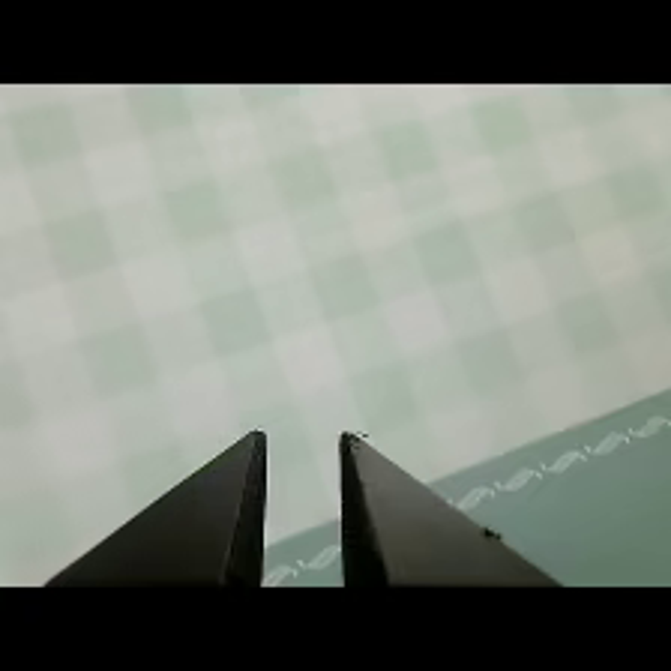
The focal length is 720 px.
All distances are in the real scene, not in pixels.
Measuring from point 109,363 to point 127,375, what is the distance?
1.4 centimetres

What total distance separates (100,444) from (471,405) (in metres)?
0.24

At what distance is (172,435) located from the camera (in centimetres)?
45.0

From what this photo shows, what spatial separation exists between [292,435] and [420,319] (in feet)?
0.39

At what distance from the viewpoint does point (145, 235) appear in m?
0.47

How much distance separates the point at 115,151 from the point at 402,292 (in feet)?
0.71

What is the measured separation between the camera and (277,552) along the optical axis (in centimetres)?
44.2

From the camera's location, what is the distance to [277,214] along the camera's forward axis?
1.609ft

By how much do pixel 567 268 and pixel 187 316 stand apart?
0.881 ft

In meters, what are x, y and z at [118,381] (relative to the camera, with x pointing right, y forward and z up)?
(-0.122, 0.452, -0.022)

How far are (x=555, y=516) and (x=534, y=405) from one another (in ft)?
0.24

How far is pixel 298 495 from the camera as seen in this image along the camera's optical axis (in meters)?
0.45

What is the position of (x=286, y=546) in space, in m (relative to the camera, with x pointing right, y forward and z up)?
(-0.016, 0.444, -0.123)

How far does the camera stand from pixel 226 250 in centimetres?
48.0

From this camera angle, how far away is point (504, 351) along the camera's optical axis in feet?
1.61

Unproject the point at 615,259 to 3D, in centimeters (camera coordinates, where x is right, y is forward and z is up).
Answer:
(21.8, 51.8, 6.3)

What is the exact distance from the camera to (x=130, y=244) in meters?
0.47

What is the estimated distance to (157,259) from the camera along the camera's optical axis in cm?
47.2
